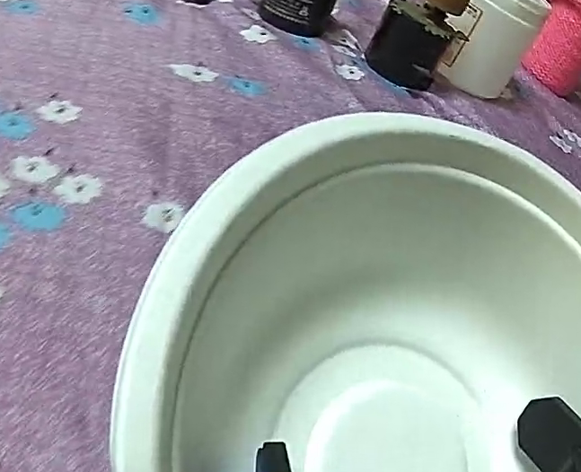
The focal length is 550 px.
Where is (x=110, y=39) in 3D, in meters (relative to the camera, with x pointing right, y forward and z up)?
(-0.110, 0.321, 0.127)

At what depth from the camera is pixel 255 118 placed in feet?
1.018

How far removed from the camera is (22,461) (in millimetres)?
146

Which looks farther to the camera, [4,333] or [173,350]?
[4,333]

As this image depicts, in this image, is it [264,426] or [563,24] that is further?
[563,24]

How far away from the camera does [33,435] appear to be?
153mm

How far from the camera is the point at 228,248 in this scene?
0.103 meters

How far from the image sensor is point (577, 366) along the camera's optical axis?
15.0 centimetres

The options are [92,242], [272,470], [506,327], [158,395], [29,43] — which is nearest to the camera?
[158,395]

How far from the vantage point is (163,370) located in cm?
8.4

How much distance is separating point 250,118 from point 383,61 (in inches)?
6.13

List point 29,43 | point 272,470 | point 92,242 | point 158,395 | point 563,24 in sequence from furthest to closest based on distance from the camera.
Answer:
point 563,24, point 29,43, point 92,242, point 272,470, point 158,395

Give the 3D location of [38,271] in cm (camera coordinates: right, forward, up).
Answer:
(-9.6, 19.5, -1.2)

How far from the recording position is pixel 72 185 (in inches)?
9.08

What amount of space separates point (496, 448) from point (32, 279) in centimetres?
17.3

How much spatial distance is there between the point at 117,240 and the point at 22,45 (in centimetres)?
16.3

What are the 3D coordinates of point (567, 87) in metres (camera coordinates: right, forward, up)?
(0.319, 0.563, 0.178)

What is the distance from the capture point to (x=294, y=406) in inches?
5.45

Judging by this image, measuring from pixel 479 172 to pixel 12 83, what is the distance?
241mm

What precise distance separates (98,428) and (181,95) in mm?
198

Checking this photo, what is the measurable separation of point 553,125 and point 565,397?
42.3cm

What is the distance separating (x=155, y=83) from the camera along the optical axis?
11.90 inches

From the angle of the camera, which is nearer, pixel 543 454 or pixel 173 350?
pixel 173 350
